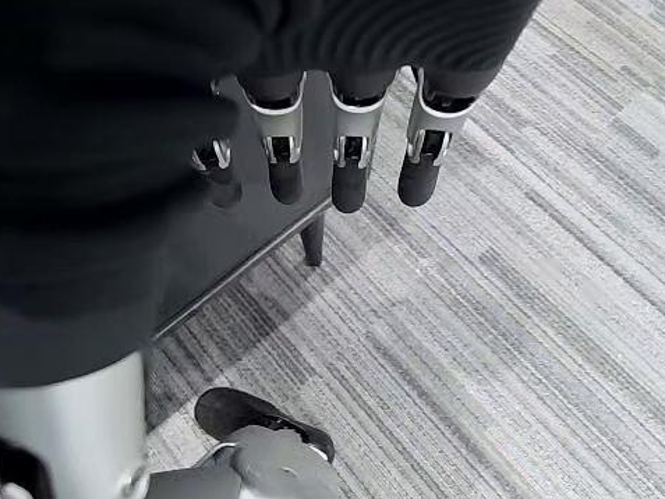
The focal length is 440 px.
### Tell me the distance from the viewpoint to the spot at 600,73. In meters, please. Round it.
0.73

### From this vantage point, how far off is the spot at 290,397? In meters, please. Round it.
0.55

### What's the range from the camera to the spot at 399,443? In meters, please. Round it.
0.53

